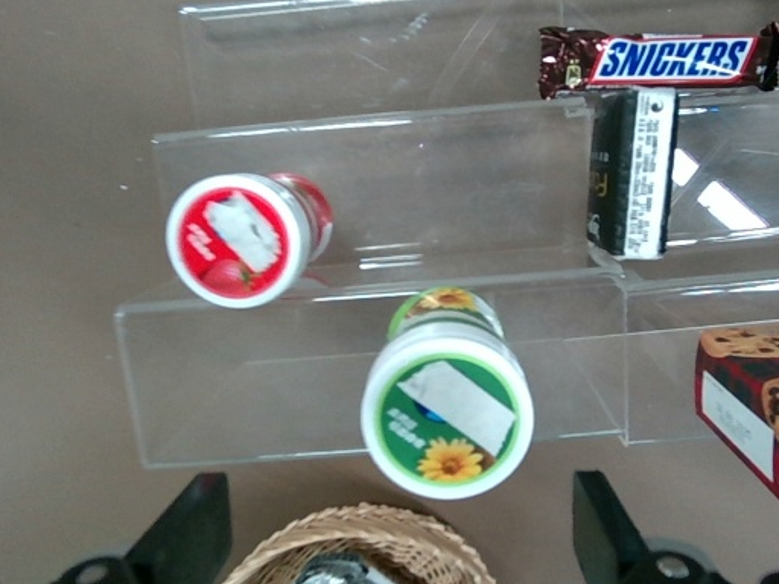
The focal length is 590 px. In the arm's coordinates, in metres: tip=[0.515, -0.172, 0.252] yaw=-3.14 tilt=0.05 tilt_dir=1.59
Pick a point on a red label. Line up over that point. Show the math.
Red label: at (232, 236)
Where the gripper would land: (409, 430)
Gap right in the image ≈ -0.074 m
Gap up in the image ≈ 0.056 m
Image right, in the arm's axes = (cos(yaw), sin(yaw)) = (cos(-3.14), sin(-3.14)) = (-1.000, -0.002)
Image up, in the arm's axes = (-sin(yaw), cos(yaw)) = (0.002, -1.000)
Move = gap right × image right + gap up × image up = -0.074 × (-1.000, -0.002) + 0.056 × (0.002, -1.000) = (0.074, -0.056) m
Goal = tip + move = (0.515, -0.172) + (0.074, -0.056) = (0.589, -0.228) m
Distance to move = √(0.074² + (-0.056)²) = 0.093 m
Already lined up (within 0.02 m)? 0.093 ≥ 0.02, so no
